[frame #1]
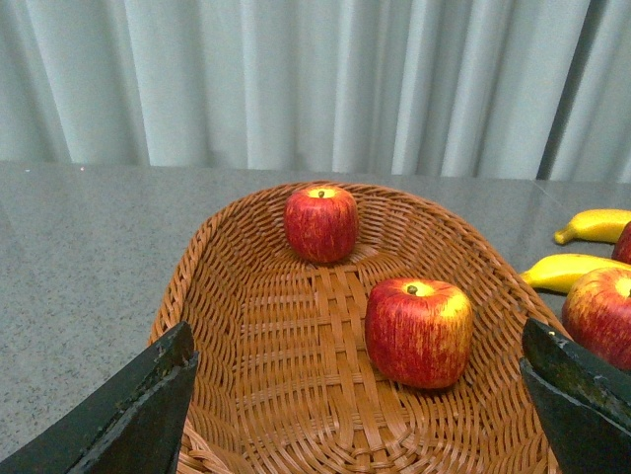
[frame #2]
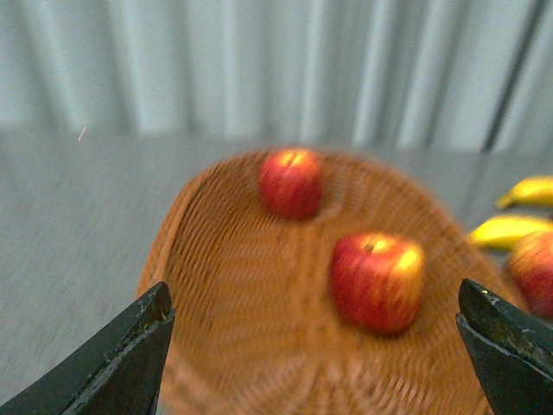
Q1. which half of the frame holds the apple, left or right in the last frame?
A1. Right

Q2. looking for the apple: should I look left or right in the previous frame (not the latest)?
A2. Right

